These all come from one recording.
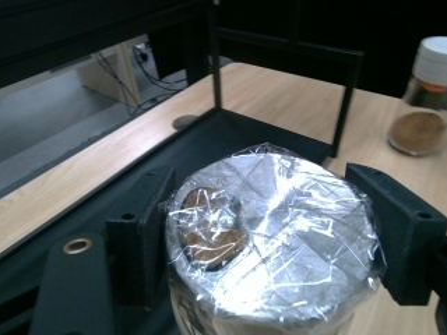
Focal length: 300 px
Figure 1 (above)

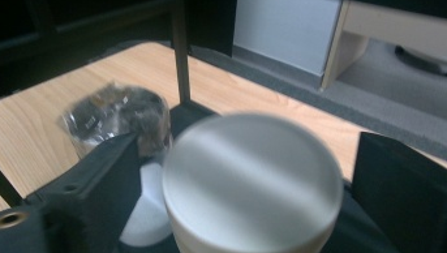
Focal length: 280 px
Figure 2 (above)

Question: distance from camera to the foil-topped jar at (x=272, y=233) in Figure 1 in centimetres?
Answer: 7.6 cm

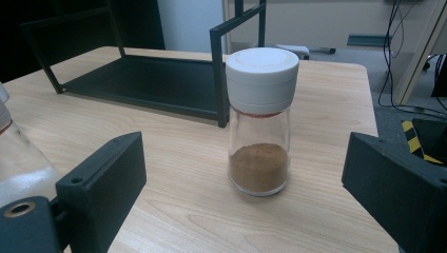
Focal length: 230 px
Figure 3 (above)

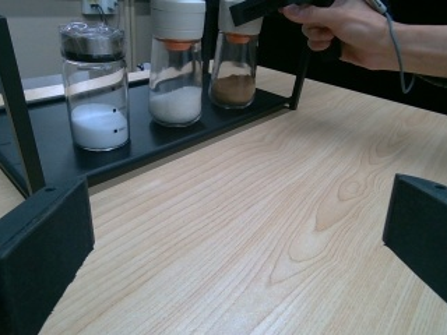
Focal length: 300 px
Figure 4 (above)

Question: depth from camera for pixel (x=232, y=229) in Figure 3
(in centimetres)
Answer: 22.3 cm

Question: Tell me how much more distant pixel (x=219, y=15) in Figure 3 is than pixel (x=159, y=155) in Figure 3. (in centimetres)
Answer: 134.3 cm

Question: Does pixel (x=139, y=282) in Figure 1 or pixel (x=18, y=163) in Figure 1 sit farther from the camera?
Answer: pixel (x=18, y=163) in Figure 1

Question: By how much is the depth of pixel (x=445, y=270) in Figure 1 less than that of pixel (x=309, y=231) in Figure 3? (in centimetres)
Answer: 15.2 cm

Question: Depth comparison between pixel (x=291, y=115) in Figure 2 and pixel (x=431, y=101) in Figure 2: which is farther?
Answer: pixel (x=431, y=101) in Figure 2

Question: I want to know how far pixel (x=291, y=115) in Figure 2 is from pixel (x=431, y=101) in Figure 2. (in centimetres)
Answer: 156.6 cm

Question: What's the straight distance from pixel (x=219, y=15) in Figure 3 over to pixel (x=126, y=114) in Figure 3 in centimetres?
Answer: 147.8 cm

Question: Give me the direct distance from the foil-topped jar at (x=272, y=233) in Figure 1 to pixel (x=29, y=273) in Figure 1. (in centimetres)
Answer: 33.9 cm

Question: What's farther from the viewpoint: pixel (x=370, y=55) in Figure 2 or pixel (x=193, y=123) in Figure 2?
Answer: pixel (x=370, y=55) in Figure 2

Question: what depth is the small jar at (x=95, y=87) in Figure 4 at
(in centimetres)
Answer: 28.3 cm

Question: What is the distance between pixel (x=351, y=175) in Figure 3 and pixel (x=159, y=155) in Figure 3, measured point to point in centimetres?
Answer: 27.0 cm

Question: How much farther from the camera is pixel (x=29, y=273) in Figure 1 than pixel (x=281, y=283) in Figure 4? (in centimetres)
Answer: 10.9 cm

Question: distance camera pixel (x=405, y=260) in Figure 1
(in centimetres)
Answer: 7.2 cm

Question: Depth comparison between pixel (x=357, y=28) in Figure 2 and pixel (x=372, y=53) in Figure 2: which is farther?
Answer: pixel (x=372, y=53) in Figure 2

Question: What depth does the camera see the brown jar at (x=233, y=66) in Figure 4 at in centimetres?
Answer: 42.9 cm

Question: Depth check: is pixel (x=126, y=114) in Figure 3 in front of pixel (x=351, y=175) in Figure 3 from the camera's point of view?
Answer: no

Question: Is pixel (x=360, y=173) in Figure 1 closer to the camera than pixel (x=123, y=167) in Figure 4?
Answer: yes

